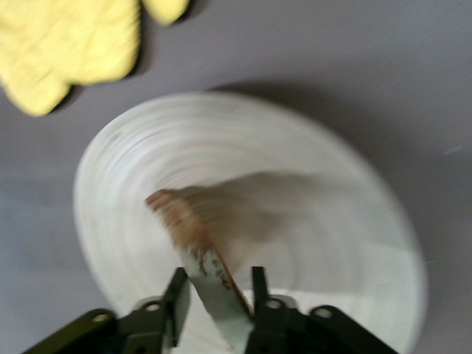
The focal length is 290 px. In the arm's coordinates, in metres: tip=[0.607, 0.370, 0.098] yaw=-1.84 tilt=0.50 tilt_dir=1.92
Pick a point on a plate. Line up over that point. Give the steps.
Plate: at (289, 200)
Where the gripper would land: (218, 282)
Offset right in the picture ≈ 0.016 m
Offset up in the picture ≈ 0.009 m
Picture right, in the arm's axes = (cos(yaw), sin(yaw)) = (cos(-1.84), sin(-1.84)) = (-0.266, -0.964)
Picture up, in the arm's axes = (-sin(yaw), cos(yaw)) = (0.964, -0.266)
Move = offset right × picture right + offset up × picture up = 0.016 × (-0.266, -0.964) + 0.009 × (0.964, -0.266) = (0.004, -0.018) m
Goal = tip + move = (0.607, 0.370) + (0.004, -0.018) = (0.611, 0.352) m
Length of the move = √(0.004² + (-0.018)²) = 0.018 m
Lined up before moving (within 0.02 m)? 0.018 < 0.02, so yes
